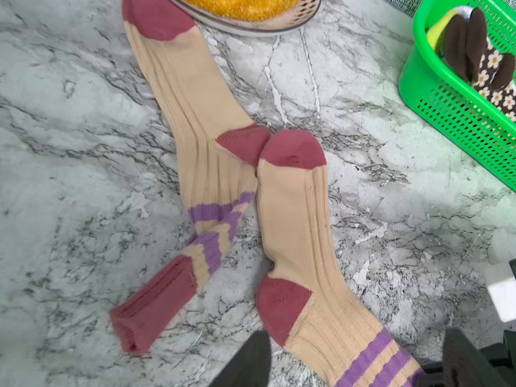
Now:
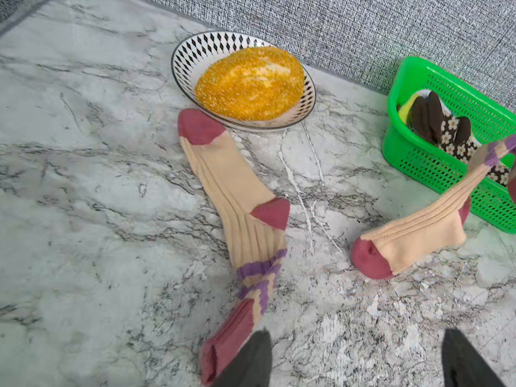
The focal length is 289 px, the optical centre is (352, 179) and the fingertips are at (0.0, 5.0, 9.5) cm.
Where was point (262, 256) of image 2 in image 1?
[222, 198]
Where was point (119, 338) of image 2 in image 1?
[14, 281]
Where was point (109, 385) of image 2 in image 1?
out of view
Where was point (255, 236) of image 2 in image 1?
[216, 170]
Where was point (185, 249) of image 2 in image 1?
[123, 175]
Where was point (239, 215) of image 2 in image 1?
[200, 140]
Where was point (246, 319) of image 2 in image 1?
[182, 277]
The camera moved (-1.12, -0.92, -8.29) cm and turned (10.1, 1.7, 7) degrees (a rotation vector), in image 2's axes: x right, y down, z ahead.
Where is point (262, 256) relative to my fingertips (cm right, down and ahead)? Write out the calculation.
In image 1: (222, 198)
Lens distortion: small
Without the rotation = (222, 198) rotated by (-10.1, -1.7, -7) degrees = (214, 268)
Shift in x = 214 − 262 = -48 px
Pixels from centre = 214 − 352 = -138 px
Depth = (focal length × move right − pixels from centre × move ahead) / shift = (289 × (-1.12) − (-138) × (-8.29)) / (-48) = (-323.68 − 1144.02) / (-48) = -1467.7 / (-48) = 30.6 cm
Right of the camera ≈ -9.5 cm
Down from the camera ≈ 7.7 cm
From the fingertips = (right, down, depth) − fingertips = (-9.5, 7.7, 30.6) − (0.0, 5.0, 9.5) = (-9.5, 2.7, 21.1) cm
Between the fingers? no
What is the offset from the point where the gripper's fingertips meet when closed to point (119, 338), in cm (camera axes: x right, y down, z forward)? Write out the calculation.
In image 1: (14, 281)
Lens distortion: small
Without the rotation = (14, 281) rotated by (-10.1, -1.7, -7) degrees = (-23, 397)
Shift in x = -23 − 119 = -142 px
Pixels from centre = -23 − 352 = -375 px
Depth = (focal length × move right − pixels from centre × move ahead) / shift = (289 × (-1.12) − (-375) × (-8.29)) / (-142) = (-323.68 − 3108.75) / (-142) = -3432.43 / (-142) = 24.2 cm
Right of the camera ≈ -19.6 cm
Down from the camera ≈ 12.4 cm
From the fingertips = (right, down, depth) − fingertips = (-19.6, 12.4, 24.2) − (0.0, 5.0, 9.5) = (-19.6, 7.4, 14.7) cm
Between the fingers? no
